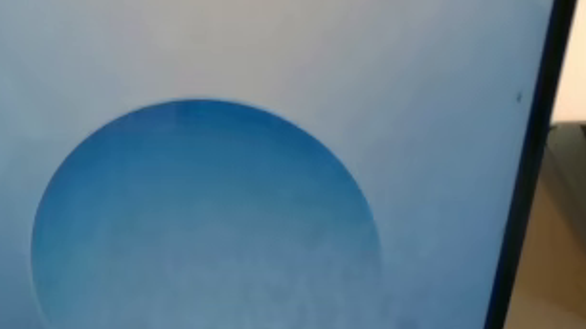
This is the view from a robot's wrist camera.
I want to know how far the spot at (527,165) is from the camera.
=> 7.5 cm.
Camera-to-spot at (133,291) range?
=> 7.4 cm.
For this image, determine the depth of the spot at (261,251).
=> 7.4 cm.
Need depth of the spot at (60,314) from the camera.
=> 7.3 cm.
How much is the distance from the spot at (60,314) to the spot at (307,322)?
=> 3.1 cm.
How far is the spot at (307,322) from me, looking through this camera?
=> 7.8 cm.
